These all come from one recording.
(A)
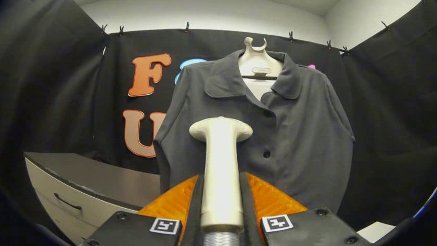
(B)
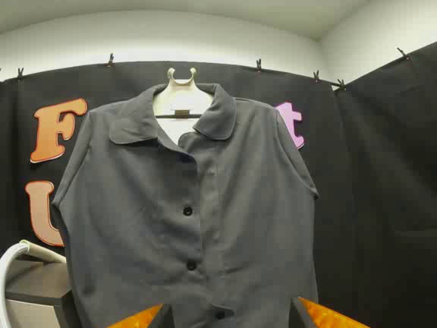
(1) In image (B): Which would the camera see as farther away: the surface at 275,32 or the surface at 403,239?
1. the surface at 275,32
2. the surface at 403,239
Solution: 1
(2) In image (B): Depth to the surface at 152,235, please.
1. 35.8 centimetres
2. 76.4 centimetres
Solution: 1
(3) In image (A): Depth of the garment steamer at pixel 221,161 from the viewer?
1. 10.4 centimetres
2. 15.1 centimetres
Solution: 2
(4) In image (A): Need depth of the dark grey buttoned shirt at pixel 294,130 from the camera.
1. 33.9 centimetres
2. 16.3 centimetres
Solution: 1
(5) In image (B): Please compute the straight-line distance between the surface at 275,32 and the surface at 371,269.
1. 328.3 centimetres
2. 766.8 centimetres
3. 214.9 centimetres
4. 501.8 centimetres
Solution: 3
